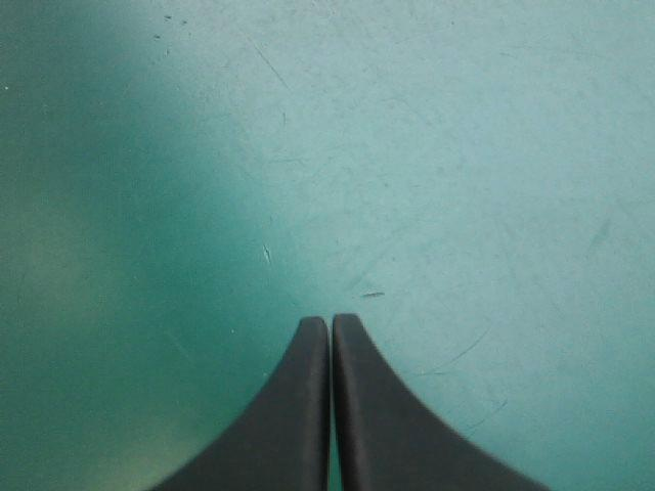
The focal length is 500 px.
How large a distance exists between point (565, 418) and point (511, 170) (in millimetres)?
104

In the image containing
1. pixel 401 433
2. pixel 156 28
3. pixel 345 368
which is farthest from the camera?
pixel 156 28

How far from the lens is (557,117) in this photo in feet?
0.769

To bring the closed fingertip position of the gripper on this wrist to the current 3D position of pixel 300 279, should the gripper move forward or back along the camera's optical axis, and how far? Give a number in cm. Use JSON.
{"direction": "forward", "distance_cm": 10.0}

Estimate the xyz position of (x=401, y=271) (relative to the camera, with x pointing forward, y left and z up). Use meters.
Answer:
(0.218, -0.034, -0.022)

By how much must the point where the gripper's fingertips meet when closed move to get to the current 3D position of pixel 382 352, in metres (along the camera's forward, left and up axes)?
(0.087, -0.022, -0.023)

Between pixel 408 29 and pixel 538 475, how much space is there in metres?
0.206

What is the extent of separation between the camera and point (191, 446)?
0.202 metres

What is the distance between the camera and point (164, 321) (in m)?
0.219

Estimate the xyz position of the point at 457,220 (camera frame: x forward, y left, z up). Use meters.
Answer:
(0.223, -0.059, 0.000)

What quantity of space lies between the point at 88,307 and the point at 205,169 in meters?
0.080

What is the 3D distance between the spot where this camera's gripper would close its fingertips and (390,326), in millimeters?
95

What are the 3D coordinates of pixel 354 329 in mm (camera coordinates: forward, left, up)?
(107, -7, -23)

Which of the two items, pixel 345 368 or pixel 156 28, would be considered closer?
pixel 345 368

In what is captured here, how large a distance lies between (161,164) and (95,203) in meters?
0.035

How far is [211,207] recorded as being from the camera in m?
0.235

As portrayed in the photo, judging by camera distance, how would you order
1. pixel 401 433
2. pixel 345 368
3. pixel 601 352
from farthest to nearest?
pixel 601 352 → pixel 345 368 → pixel 401 433

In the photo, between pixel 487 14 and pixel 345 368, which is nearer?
pixel 345 368

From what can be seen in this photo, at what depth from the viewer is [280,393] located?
83mm

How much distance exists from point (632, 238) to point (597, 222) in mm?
15

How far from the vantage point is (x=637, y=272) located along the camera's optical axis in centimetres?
20.9

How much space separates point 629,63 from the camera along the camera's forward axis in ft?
0.787

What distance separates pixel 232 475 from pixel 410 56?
0.228m

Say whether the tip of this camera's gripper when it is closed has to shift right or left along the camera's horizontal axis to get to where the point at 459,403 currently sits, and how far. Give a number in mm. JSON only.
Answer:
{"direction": "right", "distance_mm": 51}

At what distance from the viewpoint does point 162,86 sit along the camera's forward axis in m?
0.260

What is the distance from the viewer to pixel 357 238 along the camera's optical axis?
0.224 metres

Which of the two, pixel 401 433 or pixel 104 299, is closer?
pixel 401 433
